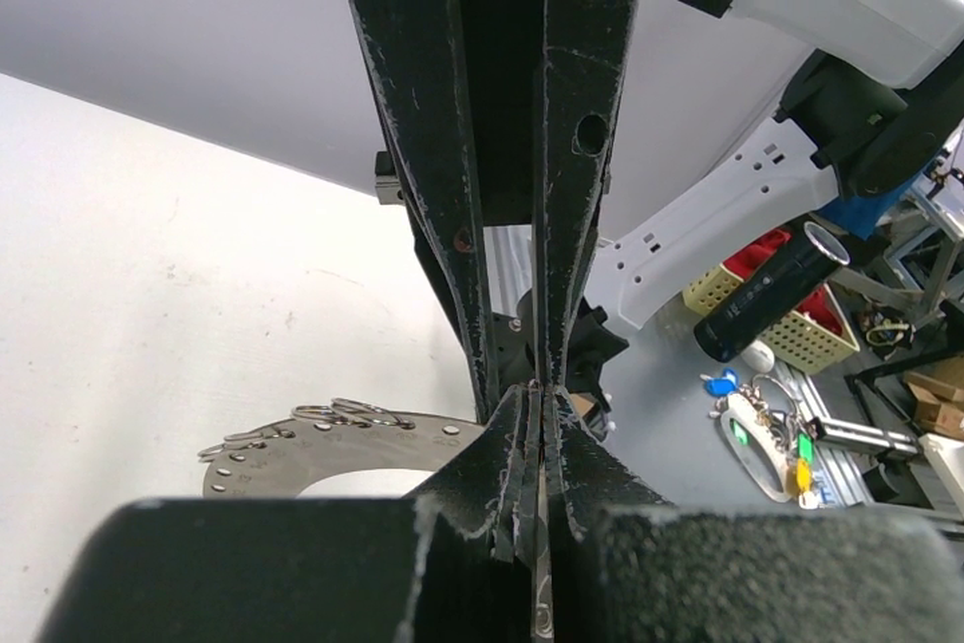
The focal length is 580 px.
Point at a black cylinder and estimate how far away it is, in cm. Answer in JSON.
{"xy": [810, 257], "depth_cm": 67.6}
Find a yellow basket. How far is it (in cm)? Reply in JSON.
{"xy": [810, 348], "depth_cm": 86.9}
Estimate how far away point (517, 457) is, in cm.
9.5
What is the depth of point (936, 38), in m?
0.335
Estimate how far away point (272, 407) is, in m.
0.427
